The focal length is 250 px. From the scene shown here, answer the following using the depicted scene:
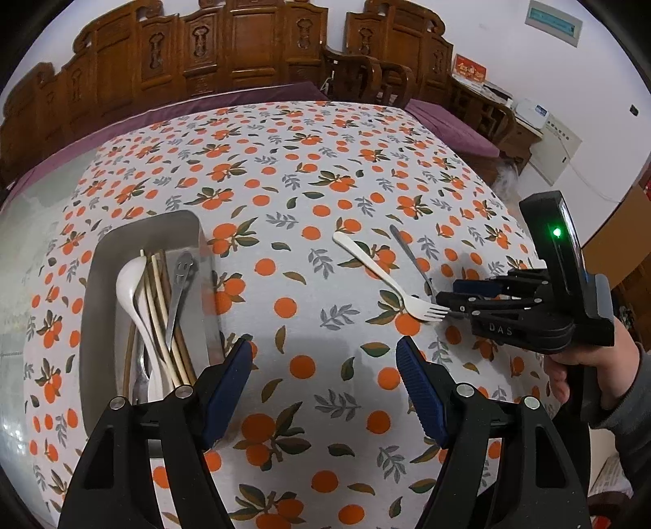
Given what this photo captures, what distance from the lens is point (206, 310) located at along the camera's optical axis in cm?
17.7

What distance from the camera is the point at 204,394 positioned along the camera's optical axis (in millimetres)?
75

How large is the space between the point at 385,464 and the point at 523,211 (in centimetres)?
21.6

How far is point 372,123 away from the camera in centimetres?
49.5

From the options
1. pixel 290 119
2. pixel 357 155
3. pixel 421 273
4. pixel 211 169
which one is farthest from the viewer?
pixel 290 119

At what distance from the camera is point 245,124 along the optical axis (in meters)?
0.422

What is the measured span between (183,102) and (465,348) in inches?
49.35

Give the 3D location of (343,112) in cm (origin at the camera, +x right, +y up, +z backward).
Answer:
(4.5, 39.9, -51.1)

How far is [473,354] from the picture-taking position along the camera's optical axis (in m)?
0.223

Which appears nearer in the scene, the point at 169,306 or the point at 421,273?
the point at 169,306

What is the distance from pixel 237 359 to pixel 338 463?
135 mm

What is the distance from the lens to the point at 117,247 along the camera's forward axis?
0.635 ft

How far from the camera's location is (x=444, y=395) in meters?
0.074

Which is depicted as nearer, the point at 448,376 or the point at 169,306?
the point at 448,376

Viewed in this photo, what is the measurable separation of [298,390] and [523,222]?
1842mm

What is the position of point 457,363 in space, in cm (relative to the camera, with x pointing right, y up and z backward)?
(13.4, -8.7, -21.6)

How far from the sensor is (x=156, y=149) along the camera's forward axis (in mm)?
354
